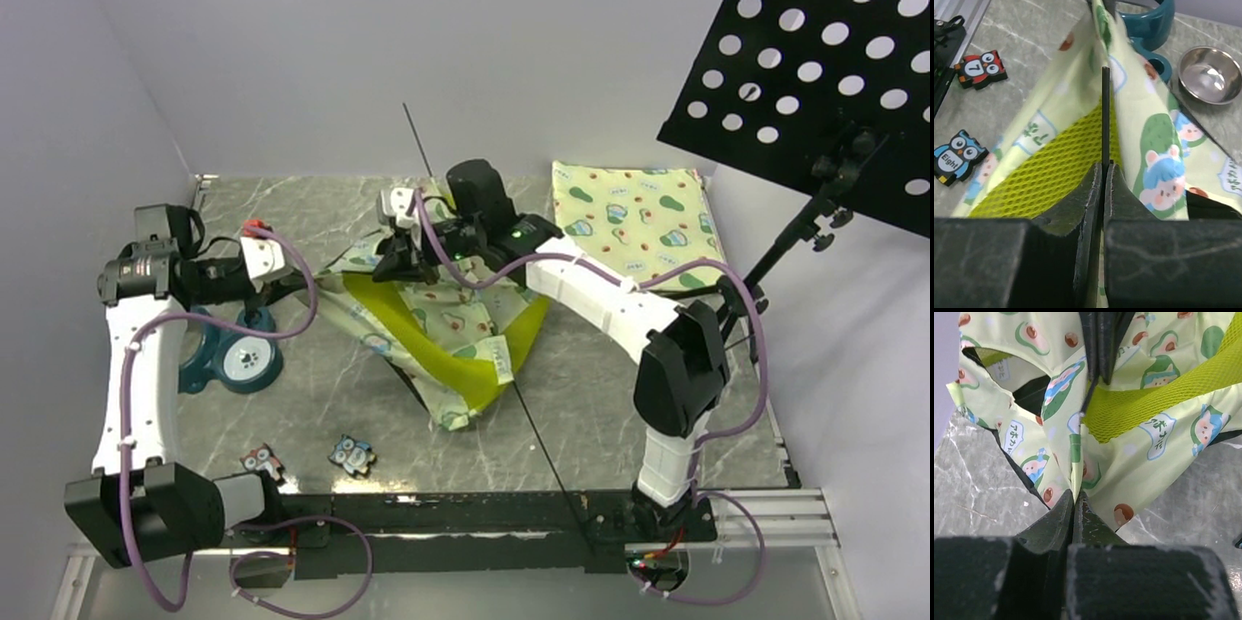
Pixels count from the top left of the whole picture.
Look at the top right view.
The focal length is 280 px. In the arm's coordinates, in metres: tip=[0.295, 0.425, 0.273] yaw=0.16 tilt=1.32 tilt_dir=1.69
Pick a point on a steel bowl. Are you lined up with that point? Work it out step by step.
Steel bowl: pixel (1211, 75)
Spot straight below the gripper: (1105, 171)
Offset right in the image ≈ 0.216 m
Offset up in the image ≈ 0.269 m
Image right, in the arm's axes = (cos(yaw), sin(yaw)) = (cos(0.16), sin(0.16)) = (0.987, 0.159)
Image up, in the arm's axes = (-sin(yaw), cos(yaw)) = (-0.159, 0.987)
Move = offset right · image right + offset up · image up = 0.216 · (0.987, 0.159) + 0.269 · (-0.159, 0.987) = (0.170, 0.300) m
Target = tip + move = (0.295, 0.425) + (0.170, 0.300) = (0.465, 0.725) m
Distance to move = √(0.170² + 0.300²) = 0.345 m
Lined up (within 0.02 m)? 0.345 ≥ 0.02, so no
